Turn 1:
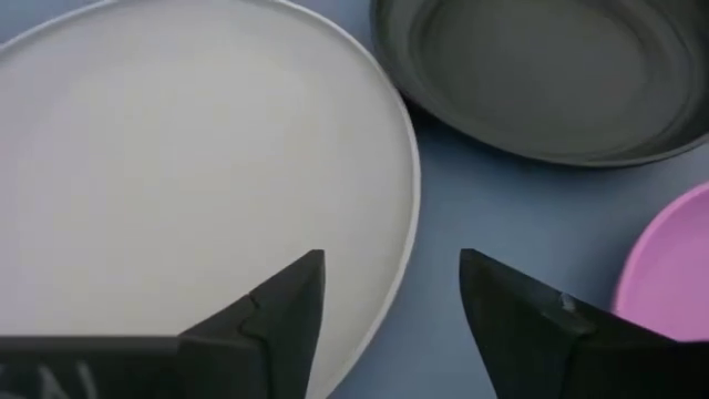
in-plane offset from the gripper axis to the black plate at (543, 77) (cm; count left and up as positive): (-9, 5)
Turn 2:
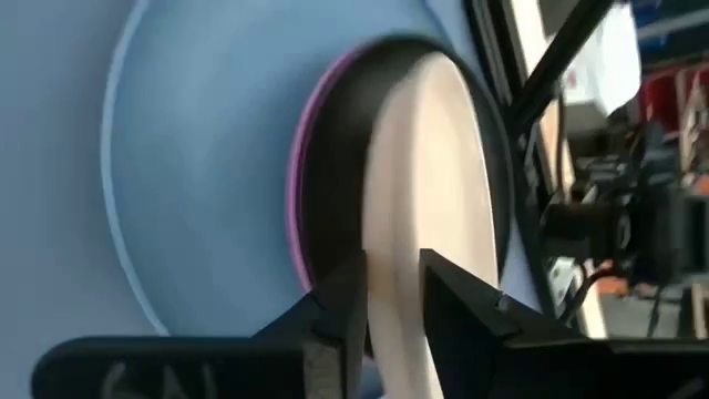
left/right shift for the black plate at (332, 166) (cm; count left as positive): 2
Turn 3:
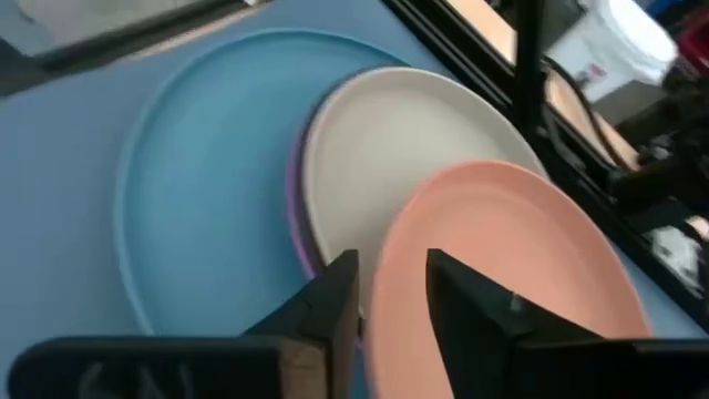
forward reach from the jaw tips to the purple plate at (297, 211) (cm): 5
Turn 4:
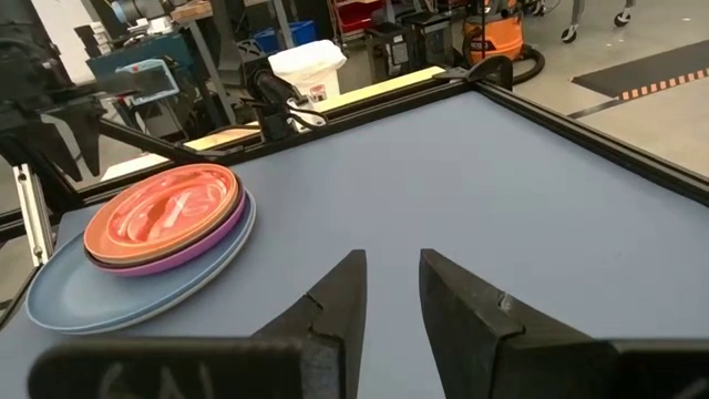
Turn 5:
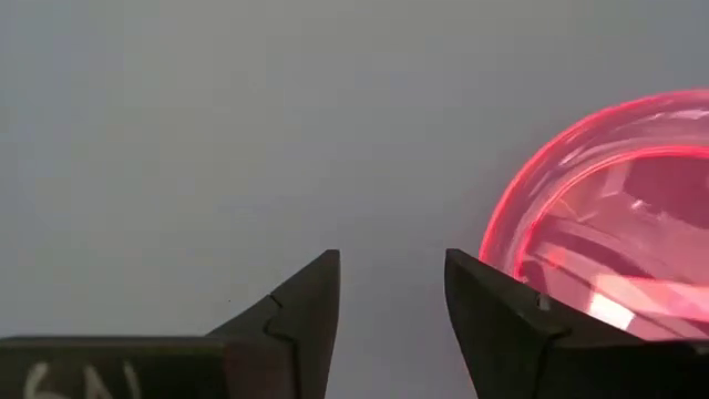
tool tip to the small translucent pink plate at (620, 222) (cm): 9
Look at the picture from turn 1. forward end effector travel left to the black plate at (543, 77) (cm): 11
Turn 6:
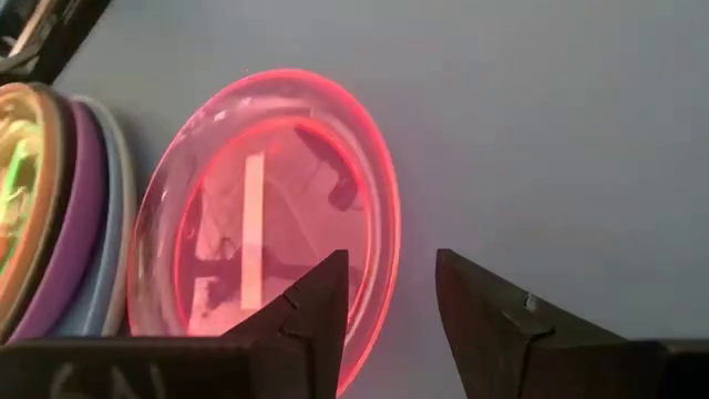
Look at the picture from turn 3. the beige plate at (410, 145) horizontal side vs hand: right
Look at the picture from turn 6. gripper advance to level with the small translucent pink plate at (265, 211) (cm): 5
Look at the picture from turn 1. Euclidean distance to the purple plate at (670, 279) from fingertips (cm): 13
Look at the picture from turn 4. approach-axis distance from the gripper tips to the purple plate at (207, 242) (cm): 25
